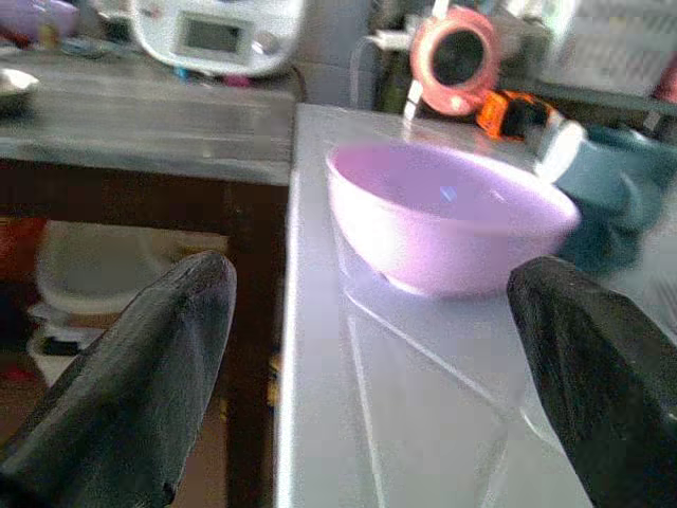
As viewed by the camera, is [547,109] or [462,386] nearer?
[462,386]

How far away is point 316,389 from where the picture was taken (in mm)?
171

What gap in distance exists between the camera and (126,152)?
382 millimetres

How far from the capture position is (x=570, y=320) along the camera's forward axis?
0.074 m

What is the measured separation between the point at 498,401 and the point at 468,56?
58.1 centimetres

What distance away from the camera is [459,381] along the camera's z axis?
18.5 cm

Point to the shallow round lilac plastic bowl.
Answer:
[449, 217]

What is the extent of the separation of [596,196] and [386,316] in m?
0.140

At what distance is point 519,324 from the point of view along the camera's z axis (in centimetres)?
9.6

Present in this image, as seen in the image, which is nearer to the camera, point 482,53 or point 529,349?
point 529,349

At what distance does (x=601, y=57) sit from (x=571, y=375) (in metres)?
0.781

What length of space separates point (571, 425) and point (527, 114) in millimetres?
631

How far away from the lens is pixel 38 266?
84.4 cm

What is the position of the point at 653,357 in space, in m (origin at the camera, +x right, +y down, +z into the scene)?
(0.046, 0.016, 0.061)

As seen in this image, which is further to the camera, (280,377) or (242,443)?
(242,443)

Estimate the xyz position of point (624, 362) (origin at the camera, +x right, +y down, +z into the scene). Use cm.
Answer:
(4.2, 1.7, 6.1)

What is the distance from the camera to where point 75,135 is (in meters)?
0.399

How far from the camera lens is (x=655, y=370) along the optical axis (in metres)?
0.059
